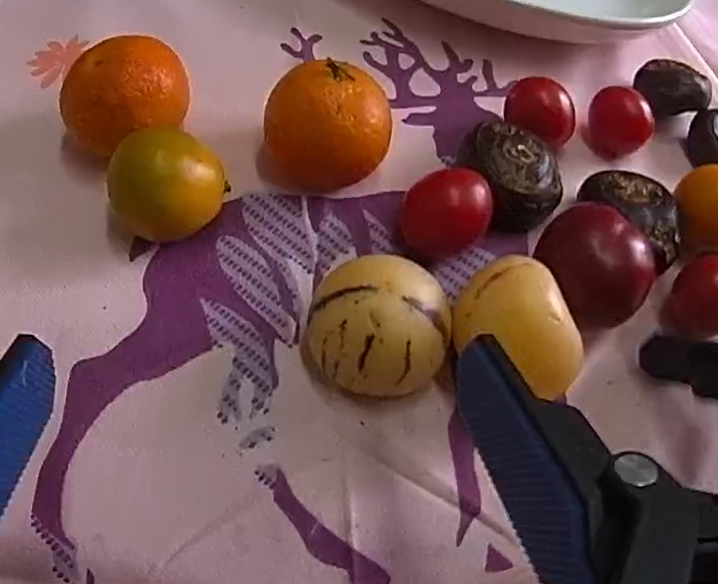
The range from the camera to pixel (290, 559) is 15.0 centimeters.
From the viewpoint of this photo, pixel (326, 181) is 20.3 centimeters away.
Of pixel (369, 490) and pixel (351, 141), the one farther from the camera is pixel (351, 141).
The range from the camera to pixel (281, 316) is 18.9 centimeters.
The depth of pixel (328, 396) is 17.7 centimeters.
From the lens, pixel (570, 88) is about 27.3 centimeters away.
